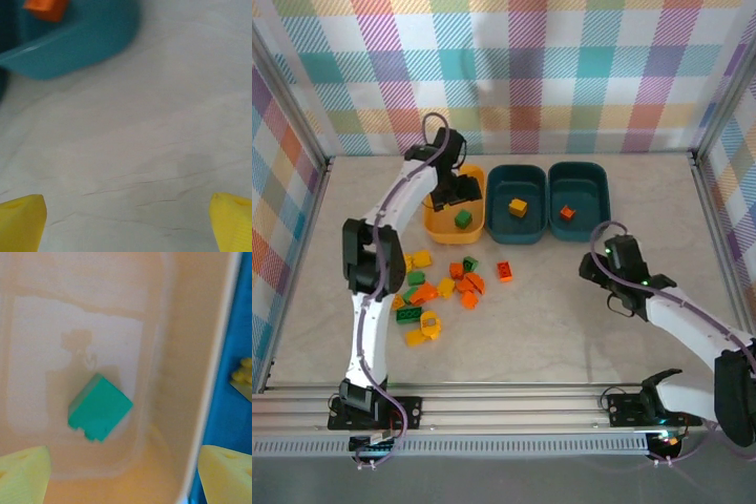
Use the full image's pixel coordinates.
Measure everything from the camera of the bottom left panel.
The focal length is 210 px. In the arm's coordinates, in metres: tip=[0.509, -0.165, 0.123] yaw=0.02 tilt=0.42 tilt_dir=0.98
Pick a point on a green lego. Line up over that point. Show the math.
Green lego: pixel (99, 407)
Where the gripper would land: (103, 418)
Offset right in the picture: about -0.003 m
Offset up in the picture: about 0.008 m
Picture right, in the arm's axes = (cos(yaw), sin(yaw)) = (cos(0.02), sin(0.02)) = (1.000, 0.020)
Picture up, in the arm's axes = (-sin(yaw), cos(yaw)) = (-0.020, 1.000)
Move = offset right * picture right + offset up * picture up = -0.003 * (1.000, 0.020) + 0.008 * (-0.020, 1.000) = (-0.003, 0.008) m
Goal = tip + move = (0.509, -0.165) + (-0.003, 0.008) = (0.506, -0.157) m
Distance to move = sqrt((-0.003)^2 + 0.008^2) = 0.009 m
Lined up before the move (within 0.02 m)? 0.009 < 0.02, so yes
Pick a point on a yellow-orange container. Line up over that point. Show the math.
Yellow-orange container: pixel (178, 409)
Where the gripper would land: (103, 418)
Offset right in the picture: about 0.055 m
Offset up in the picture: about 0.004 m
Picture right, in the arm's axes = (cos(yaw), sin(yaw)) = (cos(0.02), sin(0.02)) = (1.000, 0.020)
Picture up, in the arm's axes = (-sin(yaw), cos(yaw)) = (-0.020, 1.000)
Move = offset right * picture right + offset up * picture up = 0.055 * (1.000, 0.020) + 0.004 * (-0.020, 1.000) = (0.055, 0.005) m
Goal = tip + move = (0.509, -0.165) + (0.055, 0.005) = (0.564, -0.160) m
Distance to move = sqrt(0.055^2 + 0.005^2) = 0.055 m
Lined up before the move (within 0.02 m)? 0.055 >= 0.02, so no
